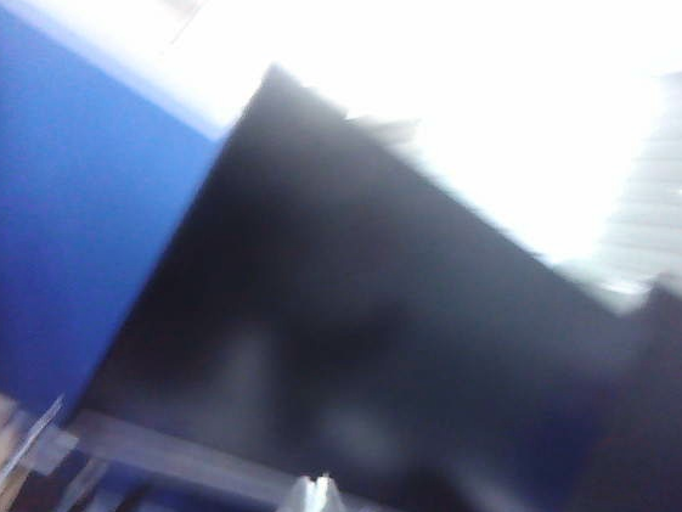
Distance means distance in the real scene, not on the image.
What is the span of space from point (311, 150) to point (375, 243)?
0.114 meters

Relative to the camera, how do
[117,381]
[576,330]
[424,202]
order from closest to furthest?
[117,381], [424,202], [576,330]

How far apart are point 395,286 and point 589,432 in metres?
0.383

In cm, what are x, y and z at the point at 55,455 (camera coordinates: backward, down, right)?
(-44.9, 15.8, -22.6)

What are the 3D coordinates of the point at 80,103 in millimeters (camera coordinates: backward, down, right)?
(-560, -149, -254)

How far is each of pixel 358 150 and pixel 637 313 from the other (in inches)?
18.31

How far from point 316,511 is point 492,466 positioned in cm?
65.7

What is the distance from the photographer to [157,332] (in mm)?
481

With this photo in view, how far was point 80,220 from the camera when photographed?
579 millimetres

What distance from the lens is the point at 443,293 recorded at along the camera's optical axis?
0.597 metres

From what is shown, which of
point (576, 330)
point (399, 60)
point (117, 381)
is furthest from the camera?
point (399, 60)

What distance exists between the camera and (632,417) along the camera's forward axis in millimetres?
733

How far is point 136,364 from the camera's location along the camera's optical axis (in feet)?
1.569

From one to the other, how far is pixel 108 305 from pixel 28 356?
8.9cm

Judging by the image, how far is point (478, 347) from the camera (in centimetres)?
63.2

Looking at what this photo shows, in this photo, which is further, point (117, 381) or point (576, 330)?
point (576, 330)

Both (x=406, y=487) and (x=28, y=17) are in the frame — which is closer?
(x=28, y=17)

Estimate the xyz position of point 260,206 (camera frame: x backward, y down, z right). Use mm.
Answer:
(-497, -44, -71)

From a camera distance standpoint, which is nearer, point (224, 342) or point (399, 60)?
point (224, 342)

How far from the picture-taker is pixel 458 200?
58.1 cm

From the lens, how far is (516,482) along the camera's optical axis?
694 mm

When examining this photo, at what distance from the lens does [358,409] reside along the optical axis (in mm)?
579

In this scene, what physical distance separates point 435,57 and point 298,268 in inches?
72.35
